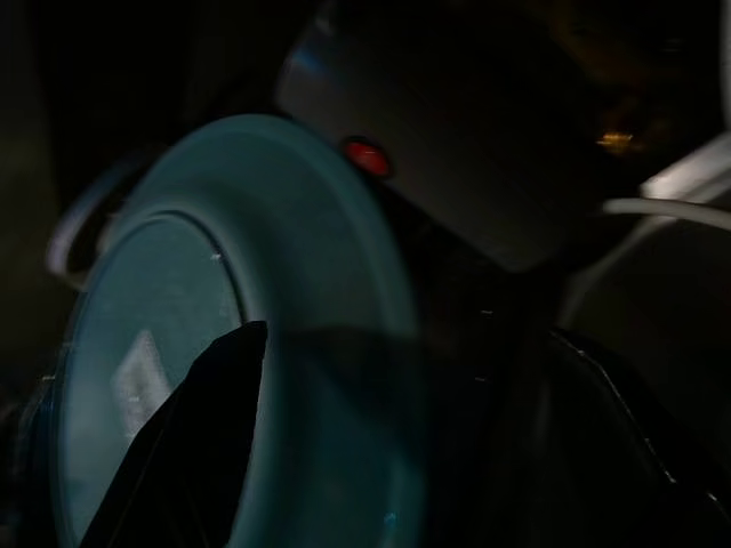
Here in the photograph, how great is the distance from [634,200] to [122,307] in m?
0.344

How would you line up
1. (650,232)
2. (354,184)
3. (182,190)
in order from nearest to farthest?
1. (354,184)
2. (182,190)
3. (650,232)

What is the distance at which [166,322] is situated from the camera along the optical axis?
0.506 ft

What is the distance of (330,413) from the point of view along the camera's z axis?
0.352 ft

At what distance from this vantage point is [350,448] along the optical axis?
10.5 cm

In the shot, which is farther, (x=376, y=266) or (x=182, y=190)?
(x=182, y=190)

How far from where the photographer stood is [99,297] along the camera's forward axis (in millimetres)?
194

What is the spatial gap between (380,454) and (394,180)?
11.40 inches

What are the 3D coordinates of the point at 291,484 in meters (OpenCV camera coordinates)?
(-0.017, 0.052, 0.108)

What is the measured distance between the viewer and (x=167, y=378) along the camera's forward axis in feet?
0.465

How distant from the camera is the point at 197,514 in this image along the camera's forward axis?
6.9 cm

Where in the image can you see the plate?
(229, 319)

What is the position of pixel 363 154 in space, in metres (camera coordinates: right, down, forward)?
(-0.001, -0.087, 0.363)

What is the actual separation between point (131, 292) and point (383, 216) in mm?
112

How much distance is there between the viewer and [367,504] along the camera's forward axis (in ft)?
0.330

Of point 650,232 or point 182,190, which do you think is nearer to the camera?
point 182,190

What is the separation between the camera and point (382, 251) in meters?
0.117
